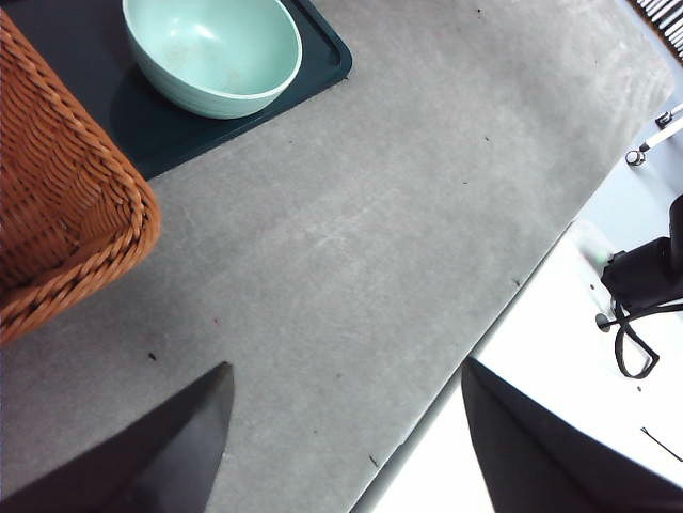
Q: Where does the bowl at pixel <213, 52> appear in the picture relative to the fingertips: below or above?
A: above
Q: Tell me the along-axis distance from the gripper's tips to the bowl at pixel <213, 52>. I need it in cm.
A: 32.0
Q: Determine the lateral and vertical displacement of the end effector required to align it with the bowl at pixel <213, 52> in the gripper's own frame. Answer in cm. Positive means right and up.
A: -11.0, 8.8
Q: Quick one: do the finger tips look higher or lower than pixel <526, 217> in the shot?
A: lower
